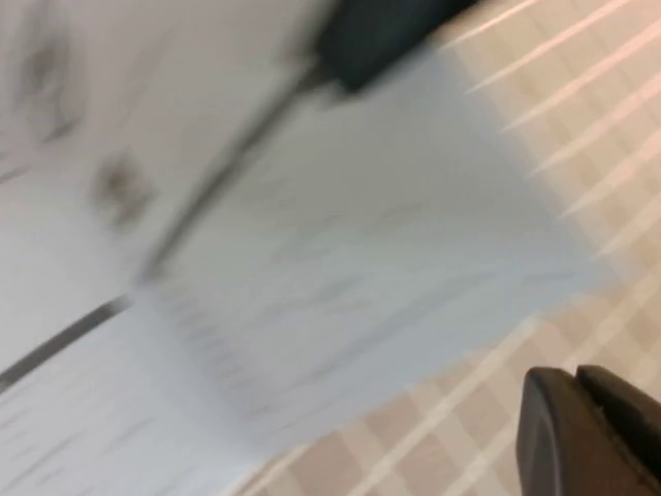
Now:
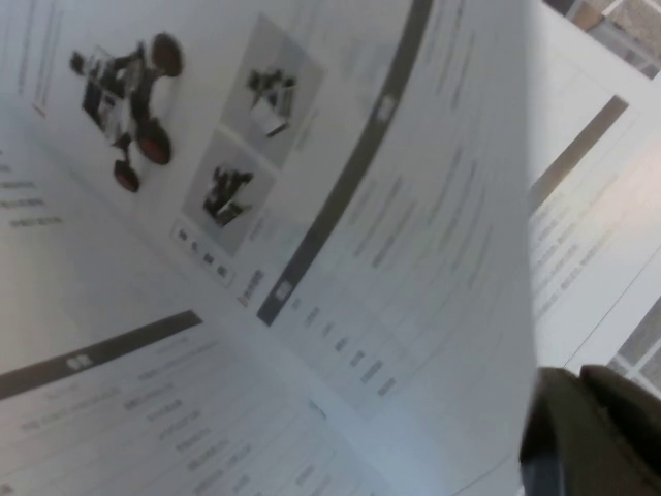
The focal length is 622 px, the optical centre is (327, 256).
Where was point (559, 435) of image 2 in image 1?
on the gripper
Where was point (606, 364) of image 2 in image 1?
[392, 349]
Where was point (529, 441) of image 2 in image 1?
on the gripper
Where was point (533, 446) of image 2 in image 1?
on the gripper
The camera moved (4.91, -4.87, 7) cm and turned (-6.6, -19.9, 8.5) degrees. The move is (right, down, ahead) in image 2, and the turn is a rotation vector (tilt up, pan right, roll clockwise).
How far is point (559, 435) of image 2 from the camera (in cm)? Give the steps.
Match in image 1: it moves with the camera, so can't triangulate
Depth: about 8.8 cm
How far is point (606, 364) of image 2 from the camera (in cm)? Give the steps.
Match in image 1: (392, 349)
Lens distortion: small
Without the rotation = (392, 349) rotated by (6.6, 19.9, -8.5) degrees = (635, 253)
Parallax in y = 253 - 364 = -111 px
Pixels from centre = 253 - 256 = -3 px
Depth = (focal length * move down - pixels from centre * move ahead) / parallax = (622 * (-4.87) - (-3) * 7) / (-111) = (-3029.14 - (-21)) / (-111) = -3008.14 / (-111) = 27.1 cm
